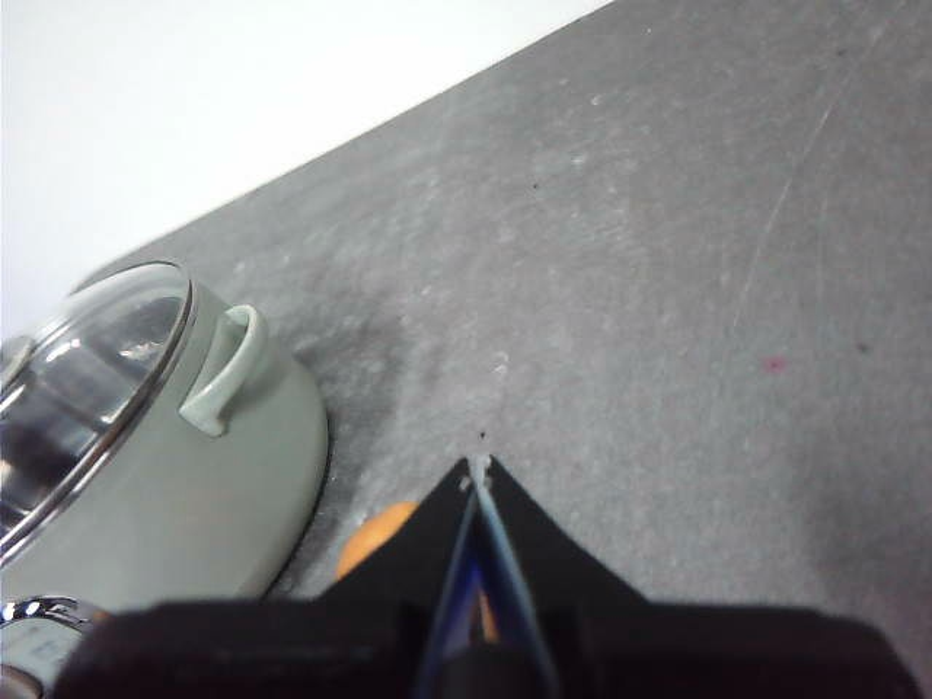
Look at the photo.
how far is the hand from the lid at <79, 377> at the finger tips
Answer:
0.419 metres
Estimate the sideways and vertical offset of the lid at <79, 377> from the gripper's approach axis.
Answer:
0.272 metres to the left, then 0.110 metres down
